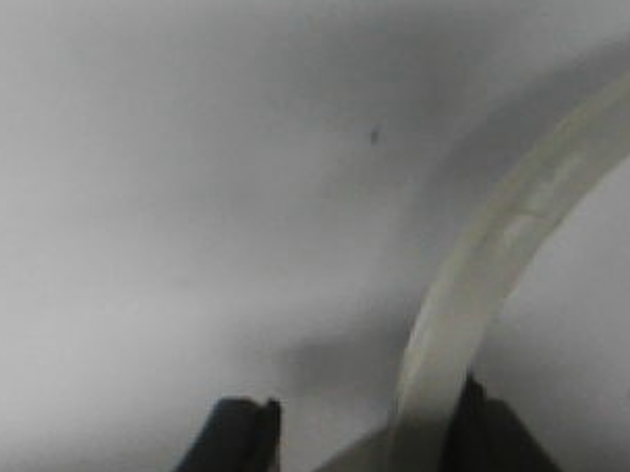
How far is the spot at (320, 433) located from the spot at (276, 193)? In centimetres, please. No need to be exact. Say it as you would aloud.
Three centimetres
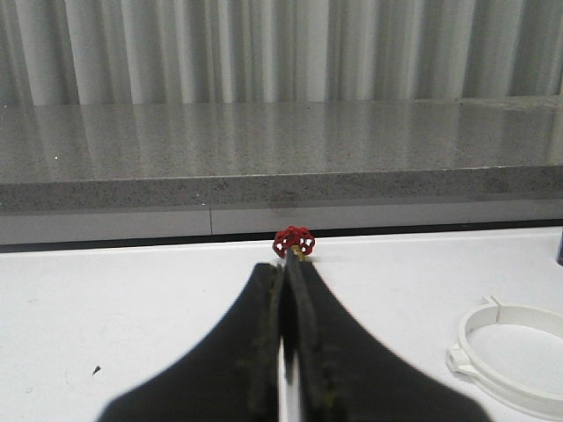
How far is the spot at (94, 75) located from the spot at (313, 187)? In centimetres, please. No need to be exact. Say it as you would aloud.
Sixty-eight centimetres
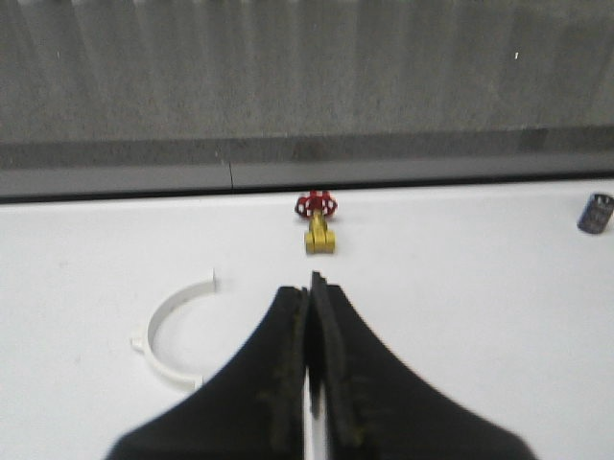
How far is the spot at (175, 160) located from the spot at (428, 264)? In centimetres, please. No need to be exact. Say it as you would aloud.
Thirty-four centimetres
